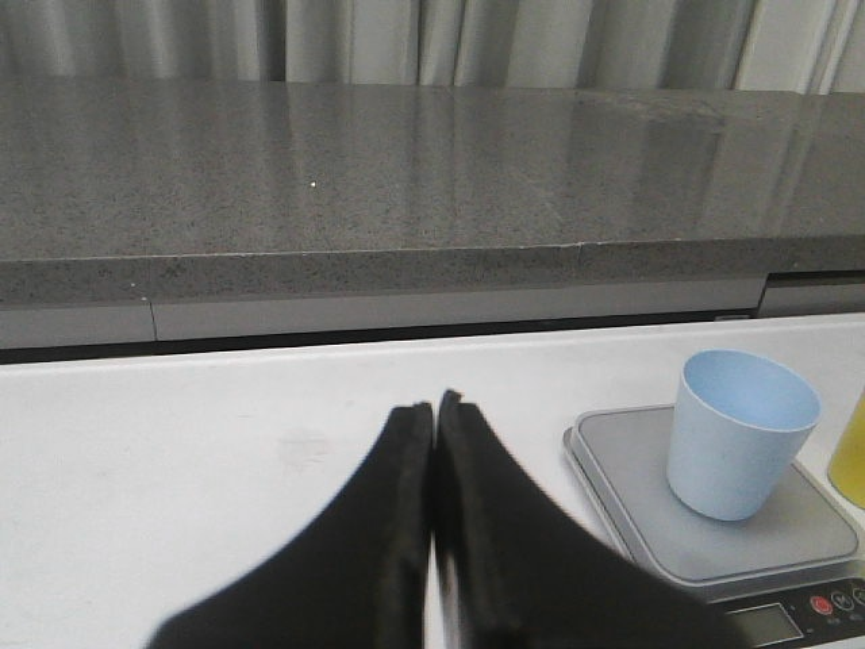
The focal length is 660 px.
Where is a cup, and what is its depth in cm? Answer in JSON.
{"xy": [767, 398], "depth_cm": 39.6}
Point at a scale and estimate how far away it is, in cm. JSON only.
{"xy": [781, 571], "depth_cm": 37.3}
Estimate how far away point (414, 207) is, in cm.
64.6
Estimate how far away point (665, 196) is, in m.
0.72
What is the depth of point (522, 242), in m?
0.59
